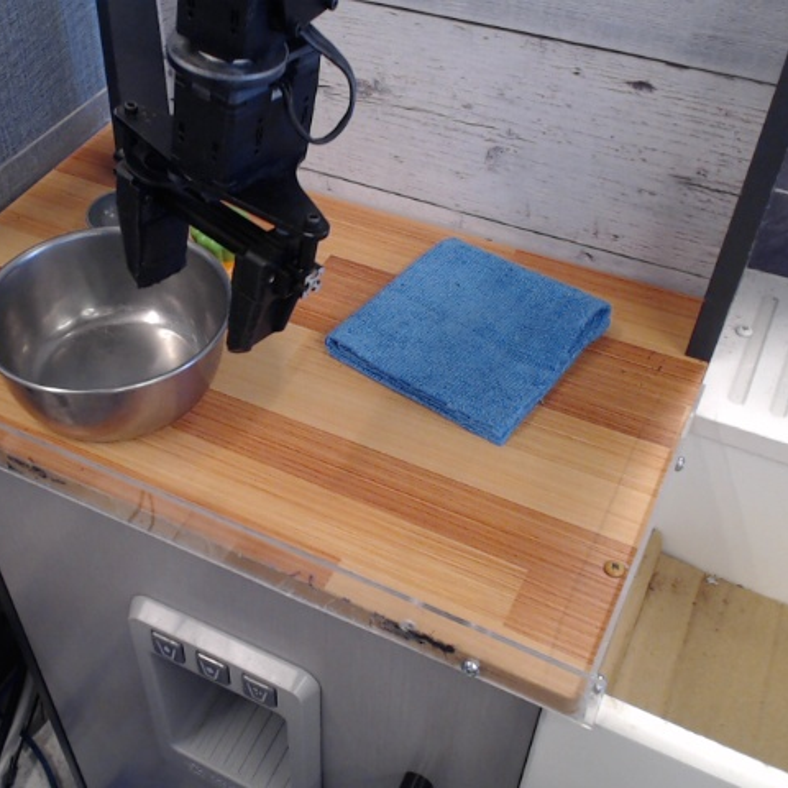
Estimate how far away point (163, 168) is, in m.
0.386
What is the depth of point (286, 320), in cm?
38.8
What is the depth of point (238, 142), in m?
0.339
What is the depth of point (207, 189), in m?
0.351
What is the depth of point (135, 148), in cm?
38.1
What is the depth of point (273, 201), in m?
0.346
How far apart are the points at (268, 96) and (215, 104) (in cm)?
2.0
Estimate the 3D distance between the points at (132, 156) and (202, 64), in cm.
7.6
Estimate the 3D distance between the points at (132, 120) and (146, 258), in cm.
5.6
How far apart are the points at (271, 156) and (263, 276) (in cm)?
4.5
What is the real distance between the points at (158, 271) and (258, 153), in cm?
8.3
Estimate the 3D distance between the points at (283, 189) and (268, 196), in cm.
0.7
